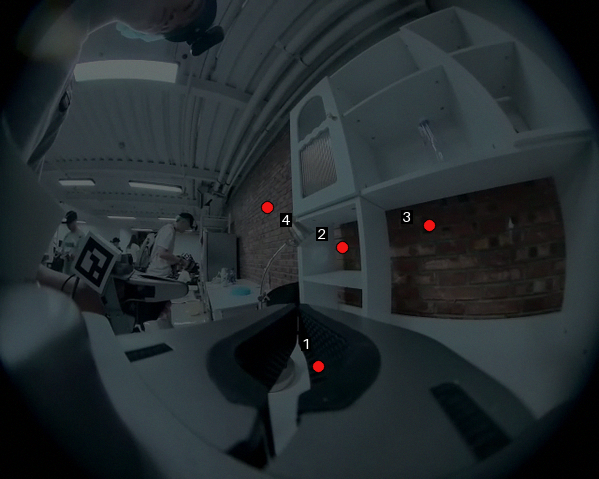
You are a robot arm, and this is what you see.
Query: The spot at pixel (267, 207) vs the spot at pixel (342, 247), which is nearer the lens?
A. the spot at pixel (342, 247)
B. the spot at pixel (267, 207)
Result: A
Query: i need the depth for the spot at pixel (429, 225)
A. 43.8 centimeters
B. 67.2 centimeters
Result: A
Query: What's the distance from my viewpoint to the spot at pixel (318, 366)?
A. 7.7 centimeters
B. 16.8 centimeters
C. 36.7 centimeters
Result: A
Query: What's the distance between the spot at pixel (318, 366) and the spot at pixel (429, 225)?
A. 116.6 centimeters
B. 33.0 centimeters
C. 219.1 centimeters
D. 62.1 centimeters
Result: D
